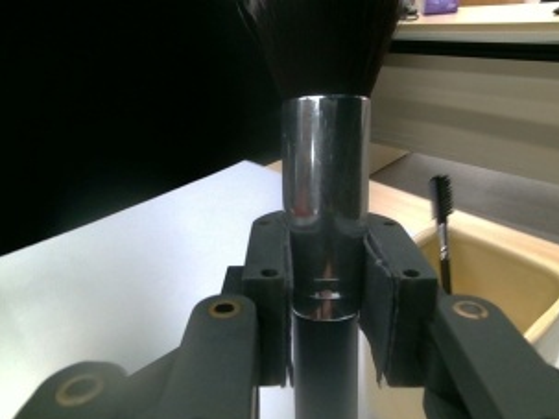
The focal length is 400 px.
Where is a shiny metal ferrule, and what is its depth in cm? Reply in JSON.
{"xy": [323, 119], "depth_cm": 7.3}
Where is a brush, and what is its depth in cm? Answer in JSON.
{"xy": [441, 194], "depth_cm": 22.6}
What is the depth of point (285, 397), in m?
0.276
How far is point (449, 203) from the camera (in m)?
0.226
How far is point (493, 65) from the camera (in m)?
1.288
